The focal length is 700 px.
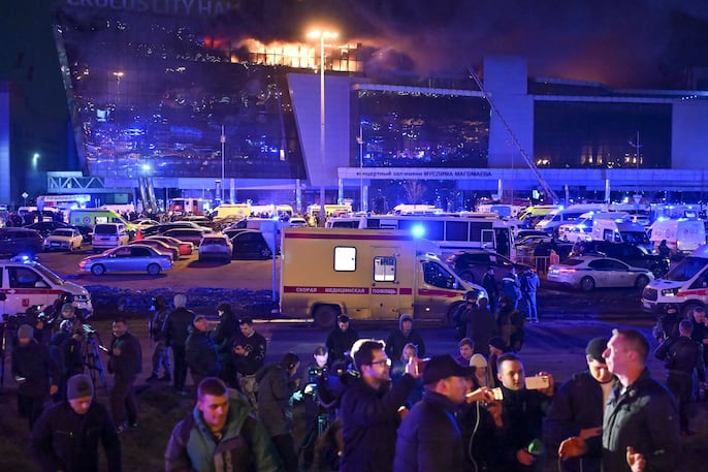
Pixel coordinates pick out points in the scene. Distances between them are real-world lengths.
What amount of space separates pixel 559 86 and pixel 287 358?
259 feet

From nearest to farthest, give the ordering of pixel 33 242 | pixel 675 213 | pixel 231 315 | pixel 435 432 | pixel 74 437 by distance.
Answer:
pixel 435 432 < pixel 74 437 < pixel 231 315 < pixel 33 242 < pixel 675 213

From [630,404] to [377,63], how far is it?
7395cm

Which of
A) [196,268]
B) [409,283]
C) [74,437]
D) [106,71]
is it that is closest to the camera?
[74,437]

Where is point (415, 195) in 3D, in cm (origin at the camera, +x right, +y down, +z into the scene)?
(609, -399, 6903)

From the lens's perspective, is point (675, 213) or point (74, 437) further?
point (675, 213)

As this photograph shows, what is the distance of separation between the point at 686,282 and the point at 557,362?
576 centimetres

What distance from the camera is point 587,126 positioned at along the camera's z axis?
251ft

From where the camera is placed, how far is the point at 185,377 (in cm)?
943

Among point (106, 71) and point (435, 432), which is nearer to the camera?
point (435, 432)

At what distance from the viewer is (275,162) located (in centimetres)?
7215

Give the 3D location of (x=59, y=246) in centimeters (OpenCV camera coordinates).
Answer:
(-1440, 50, 3429)

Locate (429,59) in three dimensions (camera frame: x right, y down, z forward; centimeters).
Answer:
(791, -1838, 7244)

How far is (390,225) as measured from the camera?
2694 cm

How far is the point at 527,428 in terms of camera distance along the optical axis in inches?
180

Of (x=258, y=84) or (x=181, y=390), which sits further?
(x=258, y=84)

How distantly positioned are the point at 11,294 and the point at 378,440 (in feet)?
42.2

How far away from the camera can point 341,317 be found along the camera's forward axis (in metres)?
8.48

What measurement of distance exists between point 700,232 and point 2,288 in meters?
27.4

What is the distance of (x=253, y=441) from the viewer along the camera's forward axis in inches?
152

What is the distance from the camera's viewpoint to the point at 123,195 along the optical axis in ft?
253

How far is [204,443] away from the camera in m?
3.81

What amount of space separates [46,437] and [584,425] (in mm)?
3474
